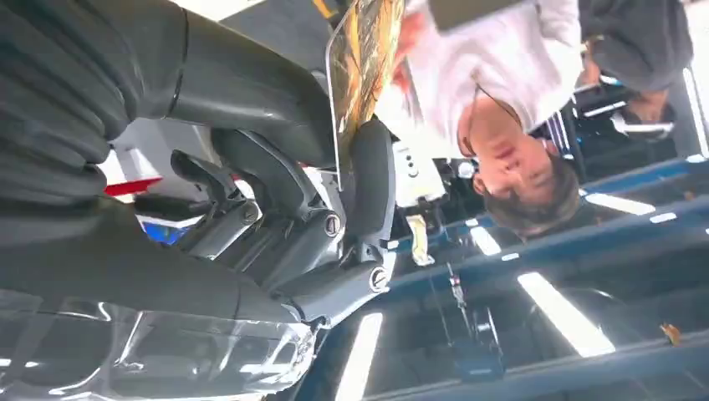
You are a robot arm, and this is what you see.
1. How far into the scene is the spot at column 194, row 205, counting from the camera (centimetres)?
123.4 centimetres
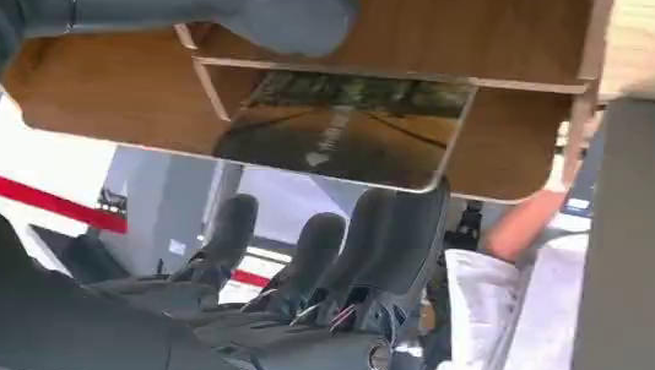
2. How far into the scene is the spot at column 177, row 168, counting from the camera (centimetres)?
136.3 centimetres
